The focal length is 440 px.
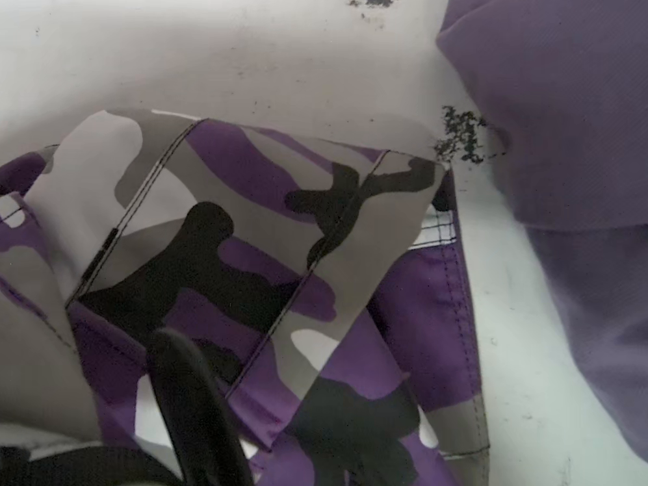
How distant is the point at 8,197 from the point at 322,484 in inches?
6.26

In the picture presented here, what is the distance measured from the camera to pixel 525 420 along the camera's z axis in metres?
0.235

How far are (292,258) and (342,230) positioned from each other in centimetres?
2.4

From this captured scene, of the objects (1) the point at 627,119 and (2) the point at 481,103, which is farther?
(2) the point at 481,103

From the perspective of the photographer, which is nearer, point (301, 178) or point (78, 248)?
point (78, 248)

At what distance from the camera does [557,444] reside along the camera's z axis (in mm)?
234

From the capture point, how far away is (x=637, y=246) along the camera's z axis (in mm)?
180

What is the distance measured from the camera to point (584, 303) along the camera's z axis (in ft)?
0.646

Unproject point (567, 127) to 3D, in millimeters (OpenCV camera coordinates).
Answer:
(89, -41, 183)

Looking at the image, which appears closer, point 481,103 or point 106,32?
point 481,103

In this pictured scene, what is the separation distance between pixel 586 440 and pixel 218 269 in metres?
0.192

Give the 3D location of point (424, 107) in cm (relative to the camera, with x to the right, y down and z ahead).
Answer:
(5.1, -6.9, 24.8)

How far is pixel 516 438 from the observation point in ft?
0.768

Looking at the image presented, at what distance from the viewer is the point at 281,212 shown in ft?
0.585

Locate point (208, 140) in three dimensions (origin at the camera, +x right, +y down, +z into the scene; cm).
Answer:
(-5.1, -4.2, 18.4)

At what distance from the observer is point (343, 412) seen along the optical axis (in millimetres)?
173

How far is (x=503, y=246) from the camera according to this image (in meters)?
0.242

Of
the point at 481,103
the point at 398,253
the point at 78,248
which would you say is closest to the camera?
the point at 78,248

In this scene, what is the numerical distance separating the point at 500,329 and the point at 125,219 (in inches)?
7.37

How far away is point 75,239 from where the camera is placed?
156mm

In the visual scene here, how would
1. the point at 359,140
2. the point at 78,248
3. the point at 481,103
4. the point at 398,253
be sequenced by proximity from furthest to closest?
the point at 359,140 → the point at 481,103 → the point at 398,253 → the point at 78,248

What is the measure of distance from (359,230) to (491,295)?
0.094 meters

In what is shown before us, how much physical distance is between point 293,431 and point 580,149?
14.5 centimetres
